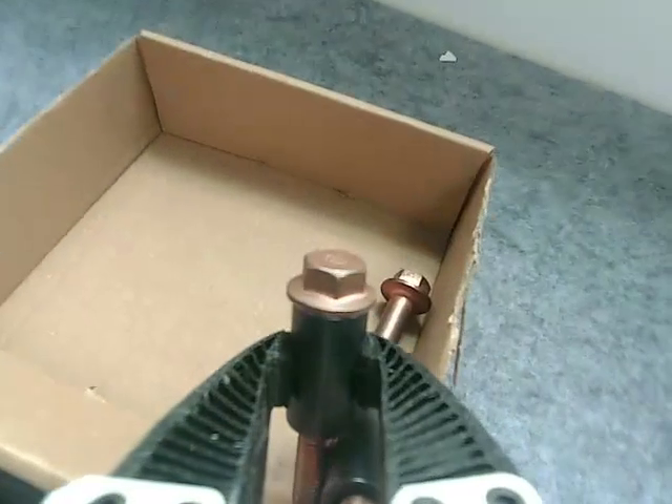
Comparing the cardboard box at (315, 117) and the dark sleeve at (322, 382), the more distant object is the cardboard box.
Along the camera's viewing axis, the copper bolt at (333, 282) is 103mm out.
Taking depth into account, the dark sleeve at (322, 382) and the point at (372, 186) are 116mm apart.
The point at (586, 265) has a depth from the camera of 214mm.
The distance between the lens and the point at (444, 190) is 195mm.
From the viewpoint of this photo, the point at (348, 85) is 269mm away.
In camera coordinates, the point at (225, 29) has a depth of 289mm.
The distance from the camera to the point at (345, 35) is 298mm.
